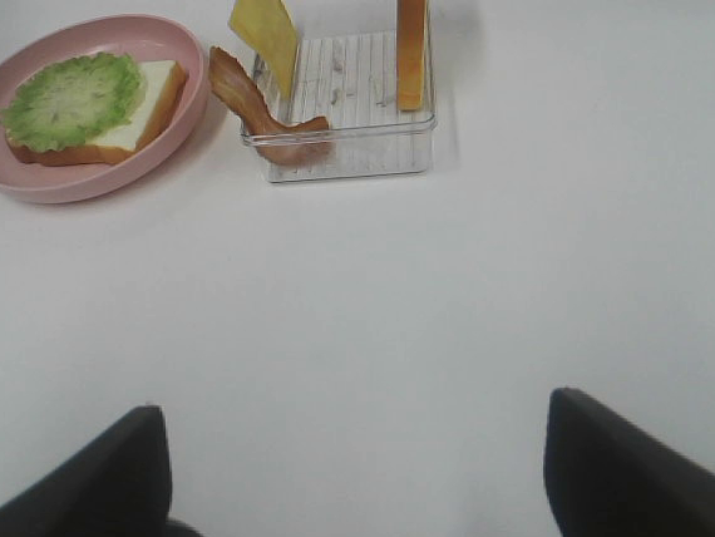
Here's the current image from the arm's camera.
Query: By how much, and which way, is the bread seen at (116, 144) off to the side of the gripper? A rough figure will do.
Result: 0.16 m left.
